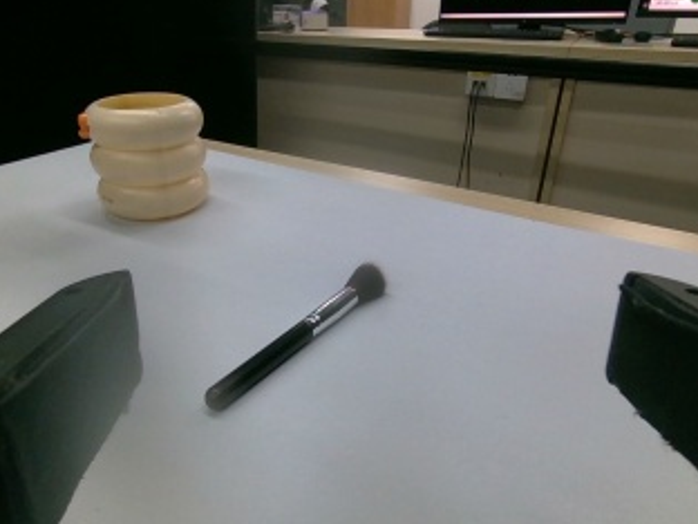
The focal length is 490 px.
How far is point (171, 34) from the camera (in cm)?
121.2
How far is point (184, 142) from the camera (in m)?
0.43
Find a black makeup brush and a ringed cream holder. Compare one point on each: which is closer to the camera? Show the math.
Black makeup brush: at (363, 289), depth ≈ 32.1 cm
Ringed cream holder: at (142, 126), depth ≈ 39.6 cm
Compare the depths: 32.1 < 39.6
Closer to the camera: black makeup brush
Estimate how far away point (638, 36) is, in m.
1.43
